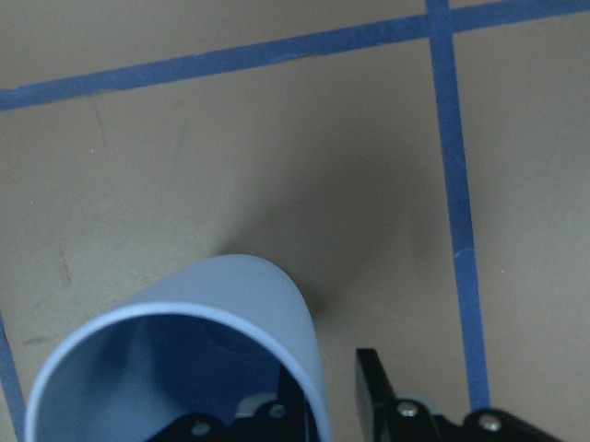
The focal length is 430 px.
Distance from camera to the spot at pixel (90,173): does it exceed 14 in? Nope.
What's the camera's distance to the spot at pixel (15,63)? Approximately 7.7 in.
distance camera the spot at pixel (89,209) Roughly 8.0 in.
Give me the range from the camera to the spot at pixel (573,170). It's 7.5 in away.
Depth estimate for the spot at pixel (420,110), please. Somewhere near 7.5 in.
